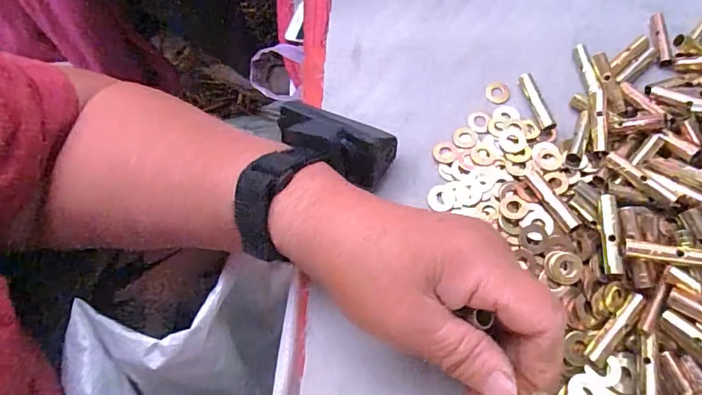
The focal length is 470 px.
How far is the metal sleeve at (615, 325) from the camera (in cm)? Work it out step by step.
Opposite edges: (642, 294), (590, 363)
Actual span ≈ 4.5 cm
Span in the image = √((642 − 590)² + (363 − 294)²) = 86 px
Depth = focal length × actual span ÷ span in the image = 470 × 4.5 ÷ 86 = 24.6 cm
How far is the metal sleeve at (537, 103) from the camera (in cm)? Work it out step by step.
Opposite edges: (522, 73), (550, 132)
Actual span ≈ 4.4 cm
Span in the image = √((550 − 522)² + (132 − 73)²) = 65 px
Depth = focal length × actual span ÷ span in the image = 470 × 4.4 ÷ 65 = 31.8 cm
